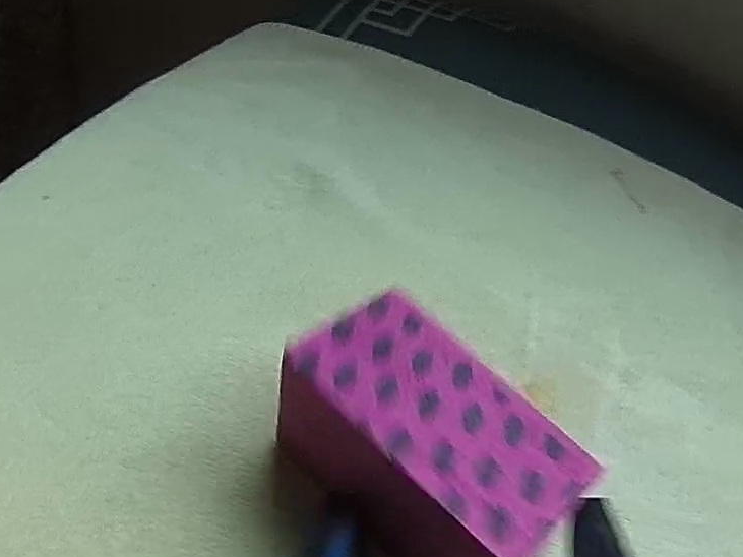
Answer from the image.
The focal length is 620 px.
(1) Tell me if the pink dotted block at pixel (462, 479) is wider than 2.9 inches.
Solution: No
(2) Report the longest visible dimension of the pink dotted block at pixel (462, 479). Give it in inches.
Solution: About 2 inches
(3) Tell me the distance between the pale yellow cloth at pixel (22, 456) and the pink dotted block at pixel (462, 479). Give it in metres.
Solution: About 0.10 metres
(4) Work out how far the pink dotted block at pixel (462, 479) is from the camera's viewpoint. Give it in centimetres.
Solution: About 10 centimetres
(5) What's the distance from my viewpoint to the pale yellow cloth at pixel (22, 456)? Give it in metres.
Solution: About 0.11 metres
